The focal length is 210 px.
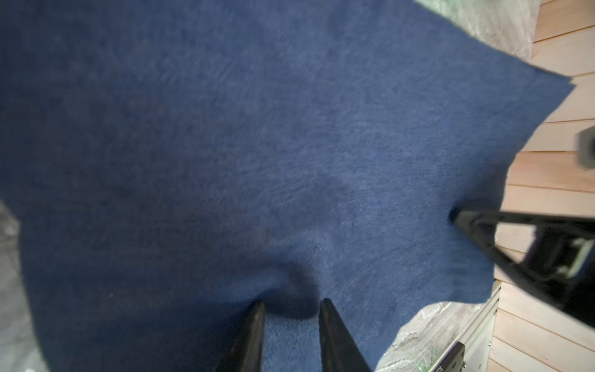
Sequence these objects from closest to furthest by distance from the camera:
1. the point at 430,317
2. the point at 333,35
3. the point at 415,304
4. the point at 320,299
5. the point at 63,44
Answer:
the point at 63,44 → the point at 333,35 → the point at 320,299 → the point at 415,304 → the point at 430,317

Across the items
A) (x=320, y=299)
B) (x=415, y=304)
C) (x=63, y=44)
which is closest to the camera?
(x=63, y=44)

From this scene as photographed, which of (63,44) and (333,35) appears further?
(333,35)

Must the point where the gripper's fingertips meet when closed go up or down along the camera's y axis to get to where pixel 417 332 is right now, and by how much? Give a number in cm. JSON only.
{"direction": "down", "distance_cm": 12.0}

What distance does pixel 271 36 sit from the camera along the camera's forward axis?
0.068 metres

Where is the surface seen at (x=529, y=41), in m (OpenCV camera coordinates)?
(0.365, -0.217, 0.320)

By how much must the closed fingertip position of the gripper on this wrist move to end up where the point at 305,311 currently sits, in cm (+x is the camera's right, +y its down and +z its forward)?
(0.8, 0.6, 1.3)

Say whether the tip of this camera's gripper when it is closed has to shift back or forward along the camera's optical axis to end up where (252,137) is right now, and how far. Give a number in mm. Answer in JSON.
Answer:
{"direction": "back", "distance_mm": 20}

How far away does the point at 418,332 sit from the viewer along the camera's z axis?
273mm

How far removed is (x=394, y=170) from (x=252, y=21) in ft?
0.306

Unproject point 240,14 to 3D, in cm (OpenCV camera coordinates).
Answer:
(-1.5, -5.0, 6.3)

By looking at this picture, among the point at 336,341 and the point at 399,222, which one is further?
the point at 399,222

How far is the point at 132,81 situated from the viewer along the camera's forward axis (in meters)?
0.059

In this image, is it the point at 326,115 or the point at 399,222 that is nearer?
the point at 326,115

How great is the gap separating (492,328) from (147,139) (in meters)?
0.759

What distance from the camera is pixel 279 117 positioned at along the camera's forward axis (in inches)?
3.00

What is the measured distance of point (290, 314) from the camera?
4.12 inches

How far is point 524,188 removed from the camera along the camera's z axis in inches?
17.04

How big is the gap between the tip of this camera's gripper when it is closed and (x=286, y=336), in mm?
20

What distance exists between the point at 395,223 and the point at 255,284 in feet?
0.299

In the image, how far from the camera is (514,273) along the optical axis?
154 mm

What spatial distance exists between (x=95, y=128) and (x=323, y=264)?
101mm

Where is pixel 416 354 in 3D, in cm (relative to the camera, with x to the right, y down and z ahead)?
(17.0, 20.4, 28.1)

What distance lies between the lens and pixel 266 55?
0.069 meters

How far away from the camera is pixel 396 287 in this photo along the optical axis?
0.472 feet

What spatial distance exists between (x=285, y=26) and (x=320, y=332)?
0.112 metres
